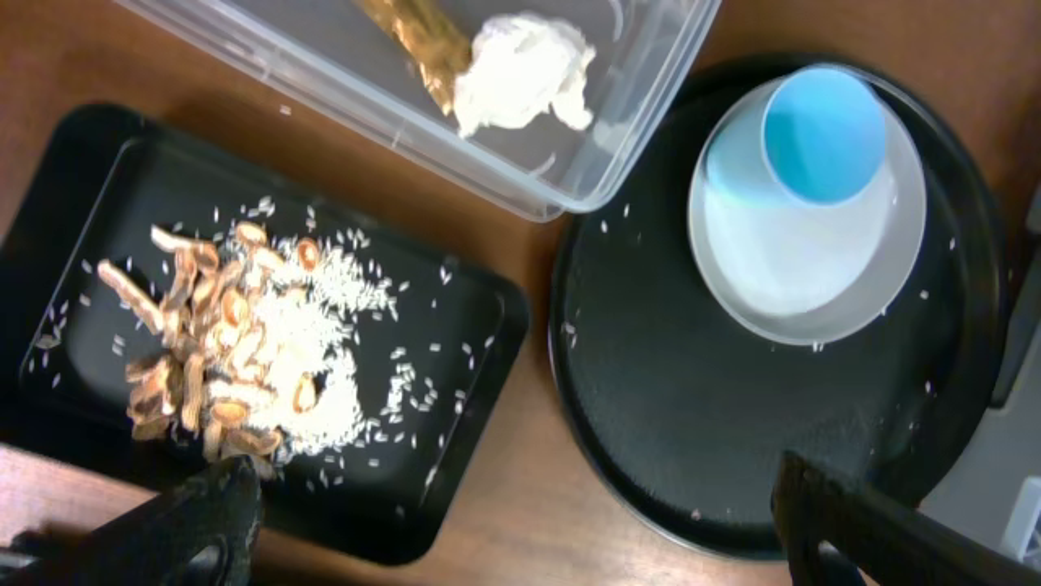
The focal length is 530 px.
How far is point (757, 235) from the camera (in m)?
0.384
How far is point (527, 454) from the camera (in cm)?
36.5
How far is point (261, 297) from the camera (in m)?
0.322
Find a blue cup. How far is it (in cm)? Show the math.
Location: (797, 148)
Opposite edges: (796, 72), (796, 199)
Apparent span = 199 - 72 = 127 px
Real span ≈ 7.1 cm
Depth = focal length * real span / apparent span = 530 * 7.1 / 127 = 29.6 cm
